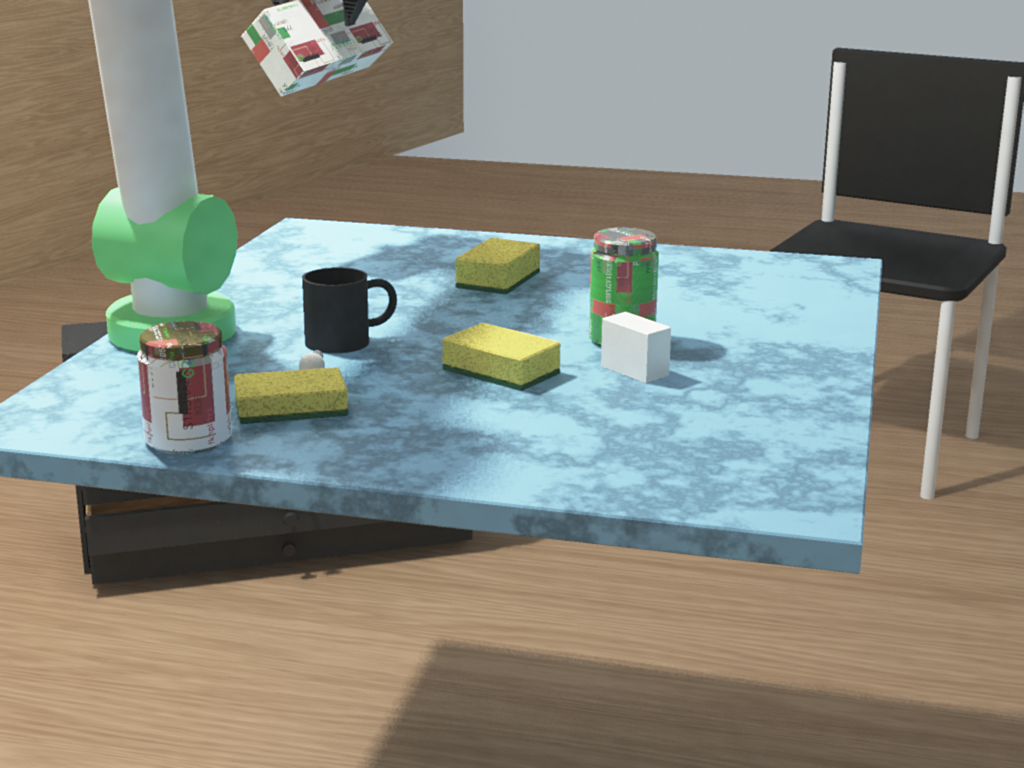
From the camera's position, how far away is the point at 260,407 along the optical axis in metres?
1.51

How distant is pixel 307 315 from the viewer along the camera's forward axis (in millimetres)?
1714

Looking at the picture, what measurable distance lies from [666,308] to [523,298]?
178mm

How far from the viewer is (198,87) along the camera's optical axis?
522.3 centimetres

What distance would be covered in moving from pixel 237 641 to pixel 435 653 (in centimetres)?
34.4

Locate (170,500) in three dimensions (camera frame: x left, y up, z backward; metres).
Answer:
(0.649, -0.221, -2.923)

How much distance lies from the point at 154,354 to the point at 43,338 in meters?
2.89

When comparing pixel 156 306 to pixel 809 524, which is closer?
pixel 809 524

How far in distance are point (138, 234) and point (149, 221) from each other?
19 mm

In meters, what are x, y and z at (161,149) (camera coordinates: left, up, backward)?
(0.375, 0.251, -1.645)

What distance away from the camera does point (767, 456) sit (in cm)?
144.9

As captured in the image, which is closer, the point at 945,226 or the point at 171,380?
the point at 171,380

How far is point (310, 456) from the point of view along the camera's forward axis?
1443 millimetres

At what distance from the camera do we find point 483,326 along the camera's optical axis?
169.2 centimetres

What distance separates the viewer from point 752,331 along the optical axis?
179.5 cm

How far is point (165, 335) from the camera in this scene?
1.43m

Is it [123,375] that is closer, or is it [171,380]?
[171,380]
